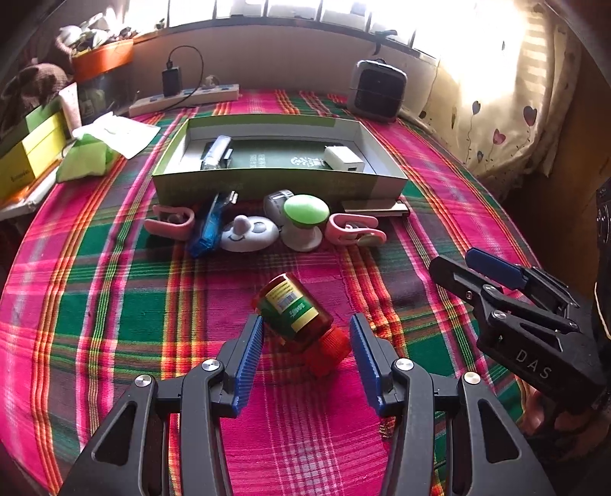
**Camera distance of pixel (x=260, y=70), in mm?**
Its depth is about 476 millimetres.

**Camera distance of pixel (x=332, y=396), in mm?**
Its depth is about 121 millimetres.

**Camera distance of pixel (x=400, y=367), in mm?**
Its depth is about 72 millimetres.

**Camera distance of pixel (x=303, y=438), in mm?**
Its depth is about 103 millimetres.

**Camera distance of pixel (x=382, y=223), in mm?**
Its depth is about 218 millimetres.

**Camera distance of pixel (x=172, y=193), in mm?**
Its depth is about 179 millimetres.

